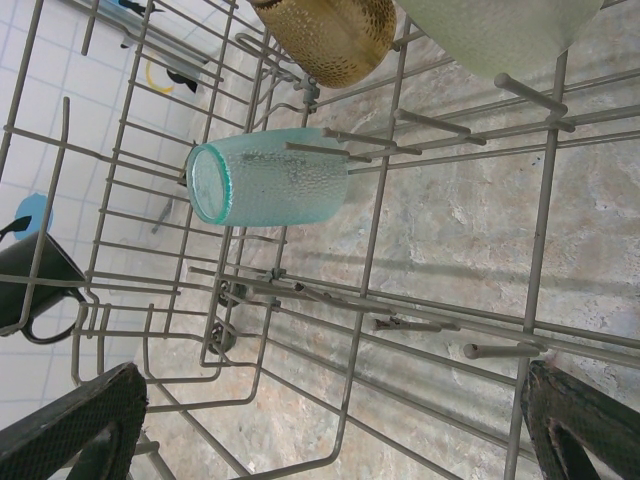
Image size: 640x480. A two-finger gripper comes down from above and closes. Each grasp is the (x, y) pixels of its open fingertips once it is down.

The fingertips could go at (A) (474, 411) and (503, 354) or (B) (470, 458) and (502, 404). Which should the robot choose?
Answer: B

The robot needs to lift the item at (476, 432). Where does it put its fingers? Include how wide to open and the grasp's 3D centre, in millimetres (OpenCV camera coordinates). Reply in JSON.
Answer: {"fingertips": [[443, 434], [449, 390]], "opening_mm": 26, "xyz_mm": [74, 103, 233]}

